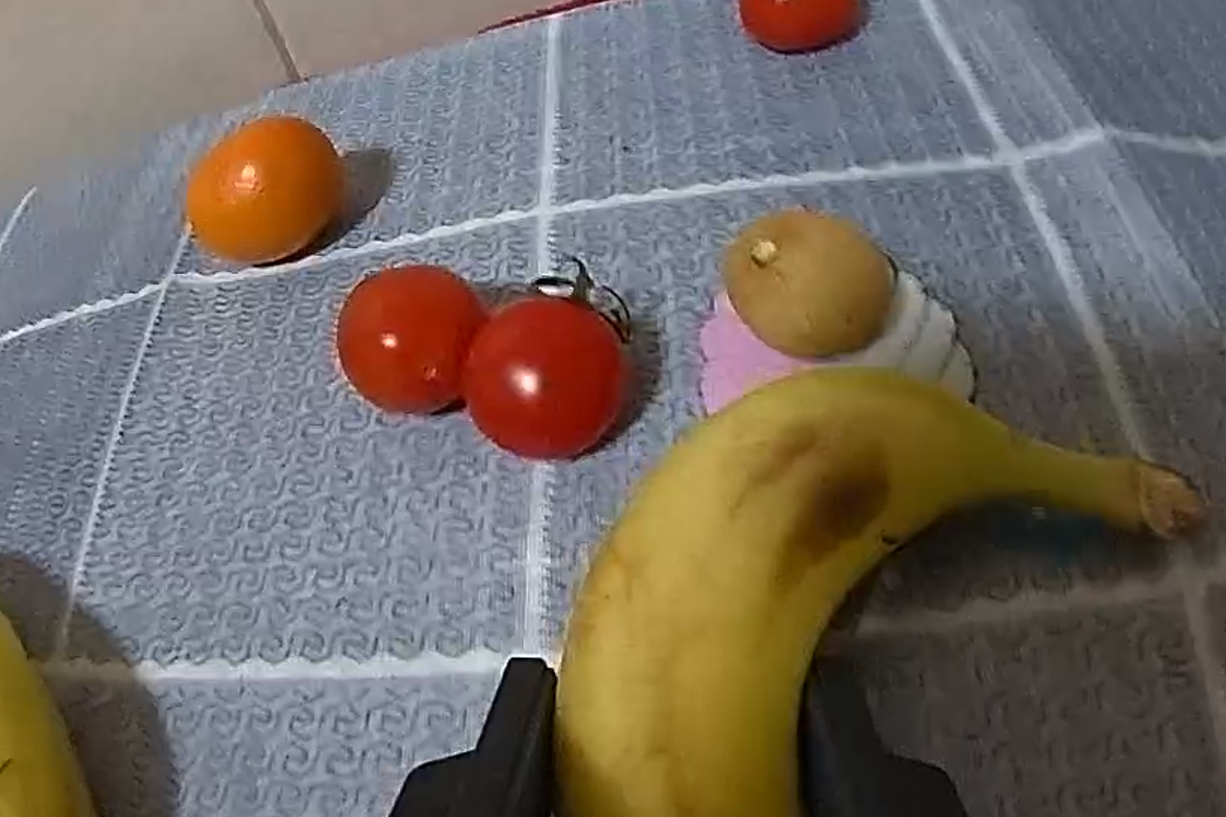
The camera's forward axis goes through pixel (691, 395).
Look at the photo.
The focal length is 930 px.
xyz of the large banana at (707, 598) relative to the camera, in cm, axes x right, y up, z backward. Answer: [0.4, -2.0, -11.2]
